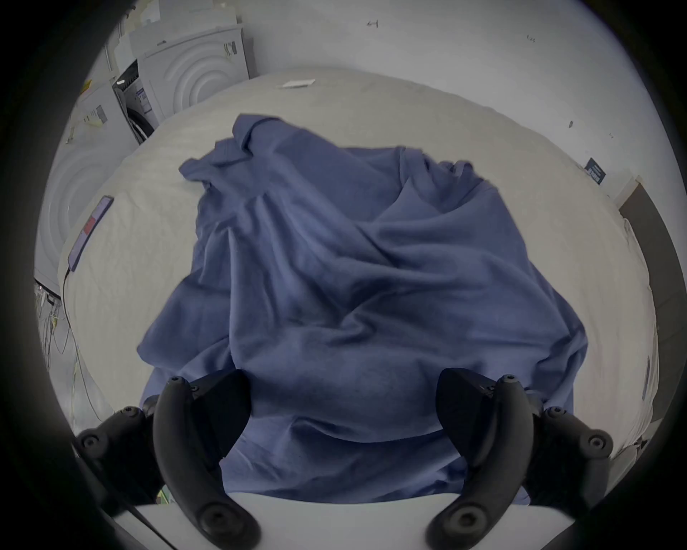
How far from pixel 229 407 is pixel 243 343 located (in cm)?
3.8

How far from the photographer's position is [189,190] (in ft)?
0.60

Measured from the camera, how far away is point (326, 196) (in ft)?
0.50

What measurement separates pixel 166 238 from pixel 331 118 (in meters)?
0.27

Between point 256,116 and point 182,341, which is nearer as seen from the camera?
point 182,341

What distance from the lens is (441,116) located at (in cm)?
29.2

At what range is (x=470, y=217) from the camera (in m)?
0.13

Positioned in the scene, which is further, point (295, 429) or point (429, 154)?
point (429, 154)

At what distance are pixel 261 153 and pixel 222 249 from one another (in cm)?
10.1

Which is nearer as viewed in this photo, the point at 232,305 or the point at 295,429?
the point at 295,429

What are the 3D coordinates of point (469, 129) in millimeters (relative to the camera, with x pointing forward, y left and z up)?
(282, -249, 291)

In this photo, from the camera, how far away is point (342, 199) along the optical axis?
0.15 m

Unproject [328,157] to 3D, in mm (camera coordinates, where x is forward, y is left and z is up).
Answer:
(162, 14, 106)

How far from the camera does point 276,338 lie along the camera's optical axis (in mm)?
108

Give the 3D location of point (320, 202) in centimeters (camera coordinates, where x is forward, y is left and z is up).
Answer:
(13.7, 1.7, 5.2)

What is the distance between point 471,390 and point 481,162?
29.8cm

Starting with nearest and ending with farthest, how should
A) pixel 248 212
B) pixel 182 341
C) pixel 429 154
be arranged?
pixel 182 341, pixel 248 212, pixel 429 154

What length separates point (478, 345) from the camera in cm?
10.7

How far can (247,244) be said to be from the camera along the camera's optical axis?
0.451 ft

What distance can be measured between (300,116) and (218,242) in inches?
10.11

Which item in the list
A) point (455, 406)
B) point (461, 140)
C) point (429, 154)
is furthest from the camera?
point (461, 140)

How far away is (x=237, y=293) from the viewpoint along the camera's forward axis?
4.46 inches

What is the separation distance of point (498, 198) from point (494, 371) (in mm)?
147
